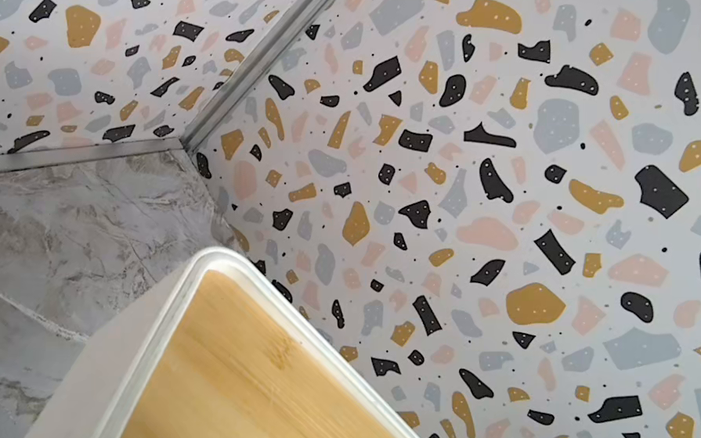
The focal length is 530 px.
Of the surface at column 522, row 291 and the surface at column 77, row 272, the lower depth value goes to the surface at column 77, row 272.
Of the surface at column 19, row 67 and the surface at column 457, row 15, the lower depth value goes to the surface at column 19, row 67.
Between the surface at column 522, row 291 and the surface at column 623, row 121, the distance is 21.9 cm.
The camera is separated from the surface at column 178, row 193 by 76.5 cm.
The distance between the lens and the surface at column 623, row 121 is 67.0 cm.
The segment joining the surface at column 178, row 193 and the surface at column 77, row 272 has a length of 23.2 cm.
